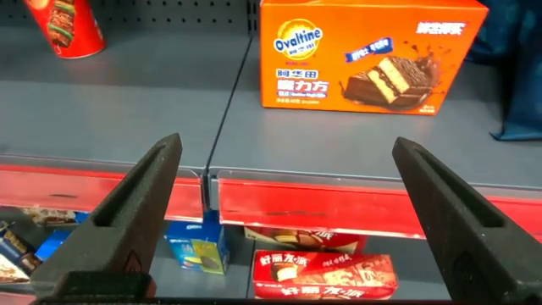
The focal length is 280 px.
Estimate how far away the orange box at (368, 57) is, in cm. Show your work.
Real size ≈ 16.8 cm
Opposite edges: (261, 57), (463, 57)
Size in pixels = 463 - 261 = 202 px
Depth = focal length × real size / size in pixels = 280 × 16.8 / 202 = 23.3 cm
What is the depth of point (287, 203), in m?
0.219
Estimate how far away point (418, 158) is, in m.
0.105
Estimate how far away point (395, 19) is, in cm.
21.0
